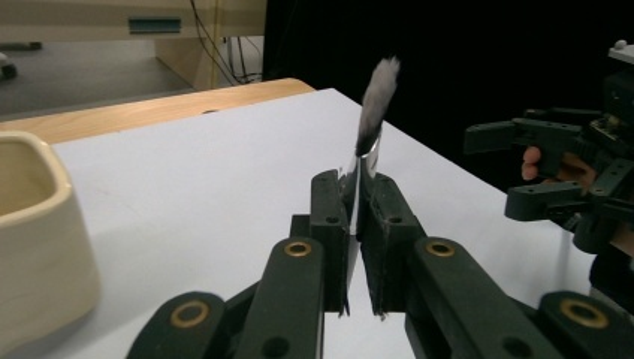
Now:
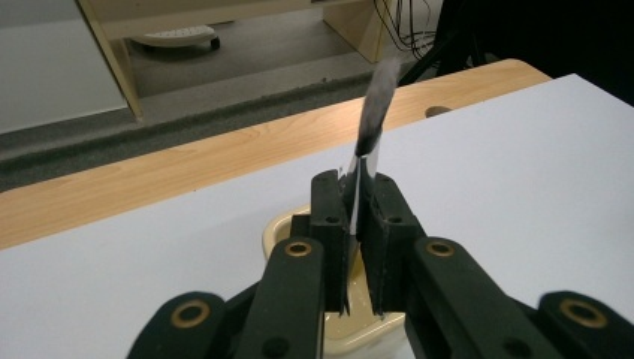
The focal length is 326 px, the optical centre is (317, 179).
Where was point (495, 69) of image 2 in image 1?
[275, 85]
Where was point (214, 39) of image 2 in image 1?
[7, 66]
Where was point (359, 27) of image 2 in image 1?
[192, 64]
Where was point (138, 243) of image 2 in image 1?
out of view
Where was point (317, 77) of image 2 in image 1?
hidden
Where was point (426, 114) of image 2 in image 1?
[202, 116]
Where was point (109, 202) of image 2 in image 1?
out of view
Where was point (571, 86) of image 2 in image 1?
[329, 96]
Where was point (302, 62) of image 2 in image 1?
[130, 95]
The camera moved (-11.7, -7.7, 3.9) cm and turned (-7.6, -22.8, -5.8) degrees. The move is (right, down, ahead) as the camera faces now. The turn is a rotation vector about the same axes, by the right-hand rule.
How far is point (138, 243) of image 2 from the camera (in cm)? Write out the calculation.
Same point in image 1: out of view, so can't triangulate
Depth by eye ≈ 29.0 cm
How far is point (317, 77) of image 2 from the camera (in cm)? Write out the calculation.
Same point in image 1: hidden, so can't triangulate
Depth by eye ≈ 160.0 cm
